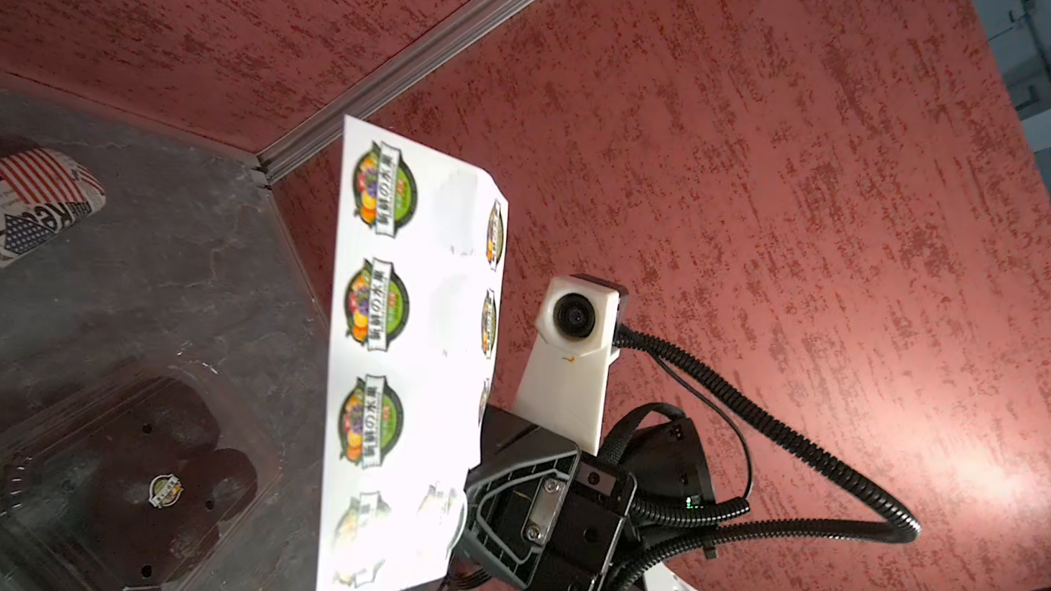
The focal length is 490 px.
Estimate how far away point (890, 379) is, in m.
0.658
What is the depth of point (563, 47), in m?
0.694
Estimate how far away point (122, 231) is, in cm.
49.7
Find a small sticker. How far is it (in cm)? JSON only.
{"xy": [369, 416], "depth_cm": 13.0}
